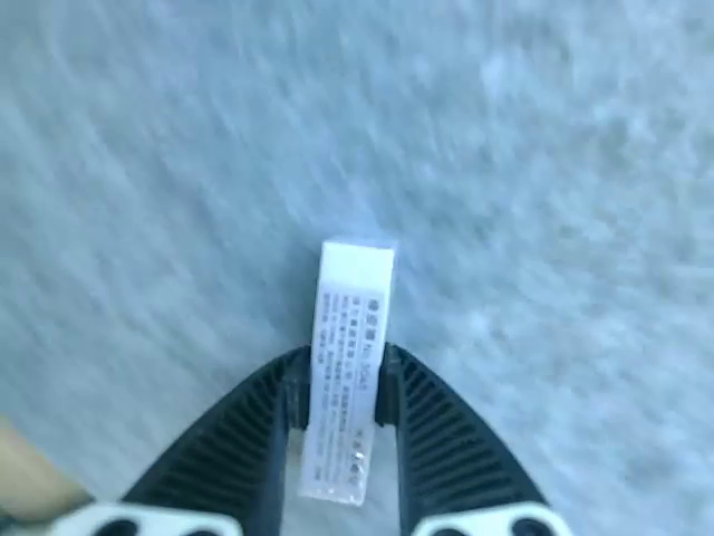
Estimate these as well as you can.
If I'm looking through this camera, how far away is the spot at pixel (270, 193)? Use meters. Roughly 0.115 m.
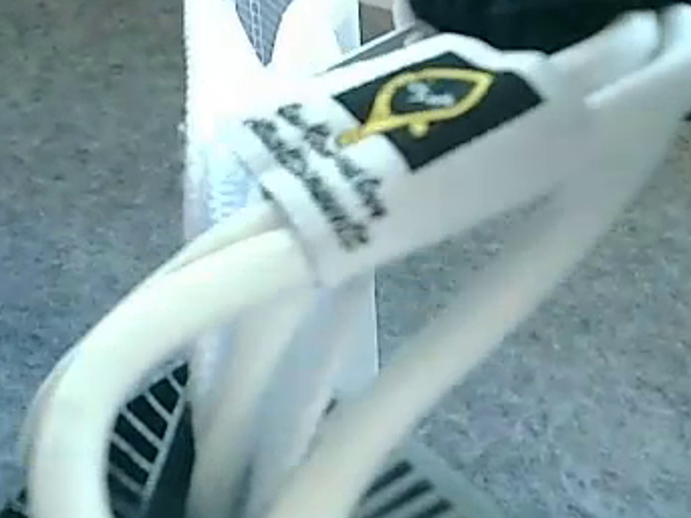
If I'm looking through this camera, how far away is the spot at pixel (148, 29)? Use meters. Roughly 0.455 m.
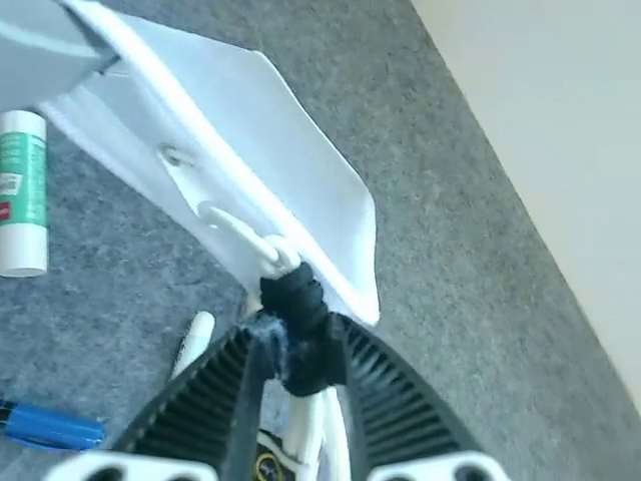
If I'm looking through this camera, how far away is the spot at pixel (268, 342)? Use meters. Roughly 0.119 m.
